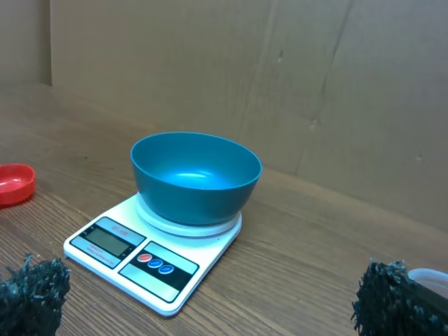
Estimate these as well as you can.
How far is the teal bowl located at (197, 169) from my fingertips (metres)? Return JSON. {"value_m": 0.377}
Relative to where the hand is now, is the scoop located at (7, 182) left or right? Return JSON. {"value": "left"}
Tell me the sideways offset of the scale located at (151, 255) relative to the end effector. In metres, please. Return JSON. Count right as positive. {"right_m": -0.073}
